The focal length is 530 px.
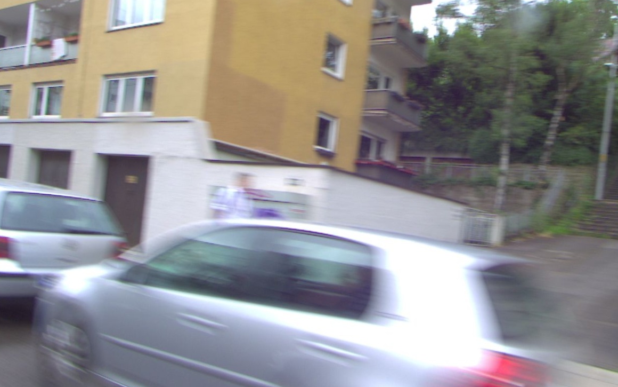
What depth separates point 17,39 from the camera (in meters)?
27.0

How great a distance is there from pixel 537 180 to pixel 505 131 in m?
2.49

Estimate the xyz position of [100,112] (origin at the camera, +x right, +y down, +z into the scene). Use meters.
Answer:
(-6.87, -2.58, 19.18)

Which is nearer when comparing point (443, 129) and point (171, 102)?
point (171, 102)

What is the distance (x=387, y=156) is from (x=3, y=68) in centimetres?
1654

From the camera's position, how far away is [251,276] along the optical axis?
3065mm

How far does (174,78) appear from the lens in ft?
54.6

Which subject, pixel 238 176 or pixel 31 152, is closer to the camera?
pixel 238 176

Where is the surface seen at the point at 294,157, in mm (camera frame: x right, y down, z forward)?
(-447, -1207, 18787)

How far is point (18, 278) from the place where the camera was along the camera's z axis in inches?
223

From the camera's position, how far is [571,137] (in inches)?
1007

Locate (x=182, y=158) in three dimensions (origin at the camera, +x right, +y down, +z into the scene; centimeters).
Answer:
(-250, -66, 1122)

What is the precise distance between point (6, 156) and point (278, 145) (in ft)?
25.4

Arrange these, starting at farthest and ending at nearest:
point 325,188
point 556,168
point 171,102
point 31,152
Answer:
1. point 556,168
2. point 171,102
3. point 31,152
4. point 325,188

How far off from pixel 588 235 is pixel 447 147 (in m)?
14.2

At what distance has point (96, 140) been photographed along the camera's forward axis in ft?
43.4

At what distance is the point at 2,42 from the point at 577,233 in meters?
29.7

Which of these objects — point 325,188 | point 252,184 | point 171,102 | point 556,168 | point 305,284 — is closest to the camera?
point 305,284

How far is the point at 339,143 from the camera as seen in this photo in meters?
20.7

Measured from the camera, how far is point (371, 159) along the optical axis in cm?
2313

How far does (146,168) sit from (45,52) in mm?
12727

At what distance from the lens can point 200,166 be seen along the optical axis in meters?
10.9

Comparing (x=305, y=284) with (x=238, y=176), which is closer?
(x=305, y=284)
